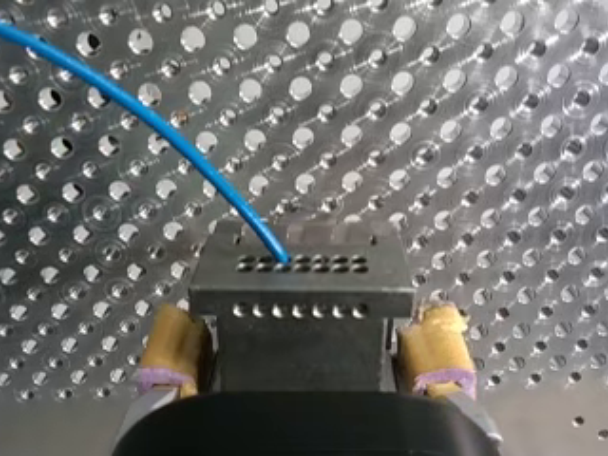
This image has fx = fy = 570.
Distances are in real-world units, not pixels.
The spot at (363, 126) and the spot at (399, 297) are 4.7 in apart.
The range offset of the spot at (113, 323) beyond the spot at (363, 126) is 1.6 in.
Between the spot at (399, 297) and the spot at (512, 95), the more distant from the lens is the spot at (512, 95).
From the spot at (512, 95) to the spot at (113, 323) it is 8.2 in.
